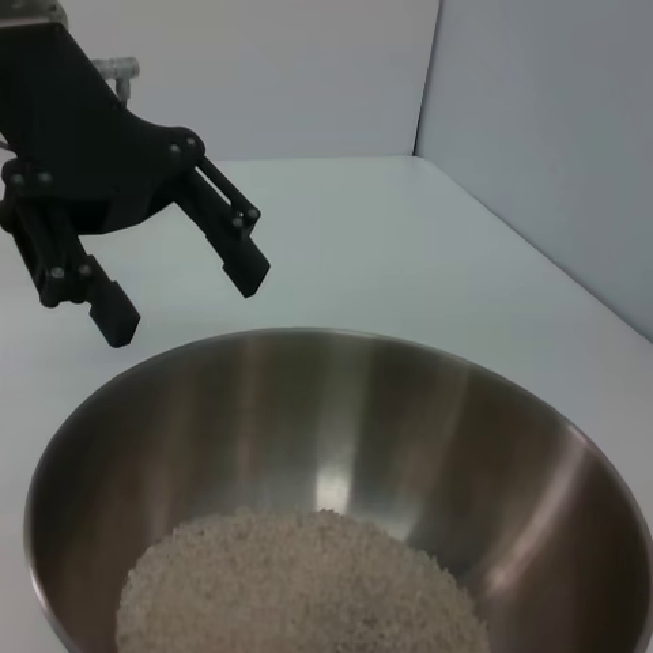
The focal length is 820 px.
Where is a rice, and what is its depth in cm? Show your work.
Position in the image: (294, 578)
Opposite edges: (125, 580), (455, 580)
Size in the image = 455 − 125 = 330 px
Actual size ≈ 14.6 cm
Depth = focal length × actual size / size in the image = 820 × 14.6 / 330 = 36.3 cm
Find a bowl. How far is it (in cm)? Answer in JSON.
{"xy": [403, 407], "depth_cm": 40.2}
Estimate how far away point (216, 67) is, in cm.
77.3
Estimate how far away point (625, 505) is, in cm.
31.3
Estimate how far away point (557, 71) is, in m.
0.651
